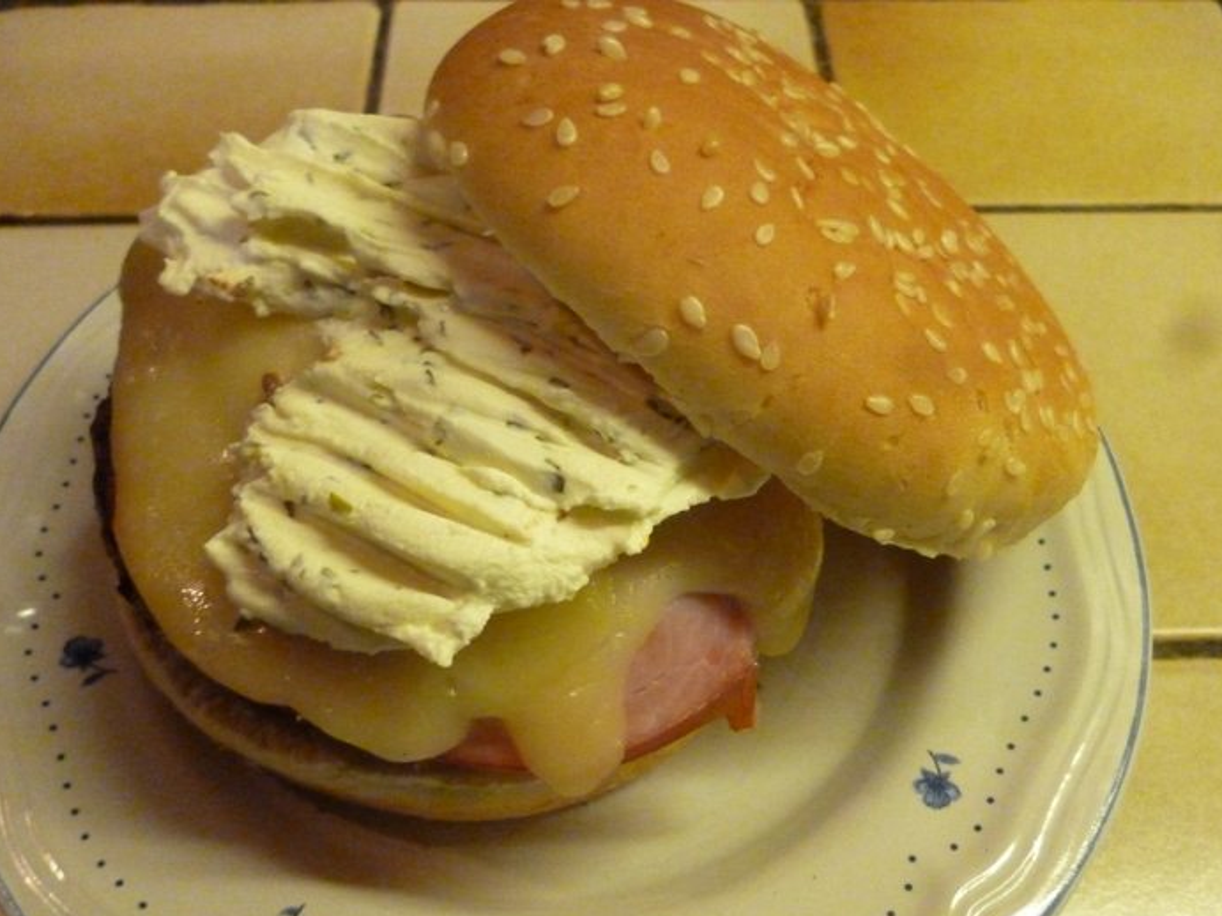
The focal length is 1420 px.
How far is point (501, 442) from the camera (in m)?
0.216
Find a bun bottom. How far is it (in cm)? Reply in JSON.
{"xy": [340, 759], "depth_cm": 24.3}
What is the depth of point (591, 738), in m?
0.240
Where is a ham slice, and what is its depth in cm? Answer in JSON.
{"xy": [662, 683], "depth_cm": 25.0}
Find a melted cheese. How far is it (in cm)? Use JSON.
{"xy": [404, 692], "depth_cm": 23.2}
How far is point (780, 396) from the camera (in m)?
0.216
